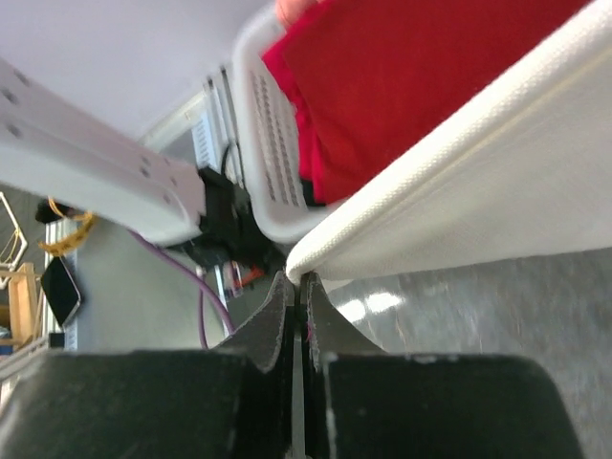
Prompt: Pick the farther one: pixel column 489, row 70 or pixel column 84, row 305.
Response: pixel column 84, row 305

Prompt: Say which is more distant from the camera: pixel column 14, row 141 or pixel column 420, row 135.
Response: pixel column 420, row 135

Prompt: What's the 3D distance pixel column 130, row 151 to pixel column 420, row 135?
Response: 0.228 m

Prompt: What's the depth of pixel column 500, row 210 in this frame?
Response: 0.137 m

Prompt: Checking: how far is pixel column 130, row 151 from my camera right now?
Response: 0.273 m

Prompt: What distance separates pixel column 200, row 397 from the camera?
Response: 0.032 m

